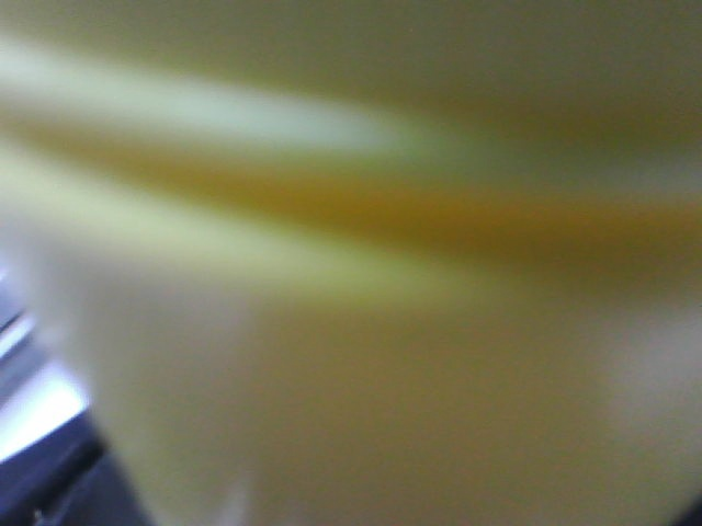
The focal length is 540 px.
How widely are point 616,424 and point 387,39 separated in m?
0.202

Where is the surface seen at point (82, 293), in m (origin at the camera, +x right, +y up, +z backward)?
(-0.099, -0.016, -0.204)

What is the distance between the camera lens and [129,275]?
0.695 ft

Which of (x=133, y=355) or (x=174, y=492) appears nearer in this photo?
(x=174, y=492)

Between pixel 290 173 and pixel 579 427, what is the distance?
17.9 cm

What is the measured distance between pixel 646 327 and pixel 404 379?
0.098m

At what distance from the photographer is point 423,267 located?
0.220 m

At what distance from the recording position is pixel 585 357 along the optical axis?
19.3 centimetres

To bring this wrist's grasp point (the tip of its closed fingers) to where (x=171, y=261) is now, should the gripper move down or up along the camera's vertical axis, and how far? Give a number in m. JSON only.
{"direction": "up", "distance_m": 0.027}

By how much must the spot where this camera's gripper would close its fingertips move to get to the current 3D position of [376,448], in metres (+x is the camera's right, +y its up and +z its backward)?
(0.006, -0.026, -0.043)

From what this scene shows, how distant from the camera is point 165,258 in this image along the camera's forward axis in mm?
219

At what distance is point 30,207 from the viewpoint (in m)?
0.238

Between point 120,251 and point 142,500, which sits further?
point 120,251

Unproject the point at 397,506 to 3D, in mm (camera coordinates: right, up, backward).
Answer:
(13, -69, -146)

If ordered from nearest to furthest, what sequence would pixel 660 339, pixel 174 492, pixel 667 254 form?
pixel 174 492 < pixel 660 339 < pixel 667 254

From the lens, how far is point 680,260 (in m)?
0.227

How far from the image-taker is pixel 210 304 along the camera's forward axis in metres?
0.203

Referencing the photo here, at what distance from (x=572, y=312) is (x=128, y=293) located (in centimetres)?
16.8

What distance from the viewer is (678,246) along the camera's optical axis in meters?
0.232

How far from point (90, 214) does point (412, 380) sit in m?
0.156

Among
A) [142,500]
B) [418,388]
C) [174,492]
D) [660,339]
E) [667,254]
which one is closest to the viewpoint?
[142,500]

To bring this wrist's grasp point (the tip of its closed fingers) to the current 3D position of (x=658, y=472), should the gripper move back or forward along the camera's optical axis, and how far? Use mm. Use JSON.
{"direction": "back", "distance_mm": 42}

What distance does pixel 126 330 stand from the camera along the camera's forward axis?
19.1 cm

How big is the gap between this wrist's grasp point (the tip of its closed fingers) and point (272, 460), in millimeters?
50

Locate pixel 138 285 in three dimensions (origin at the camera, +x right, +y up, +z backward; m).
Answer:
(-0.080, -0.014, -0.209)

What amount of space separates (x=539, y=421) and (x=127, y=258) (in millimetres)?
164

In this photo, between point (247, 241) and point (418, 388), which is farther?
point (247, 241)
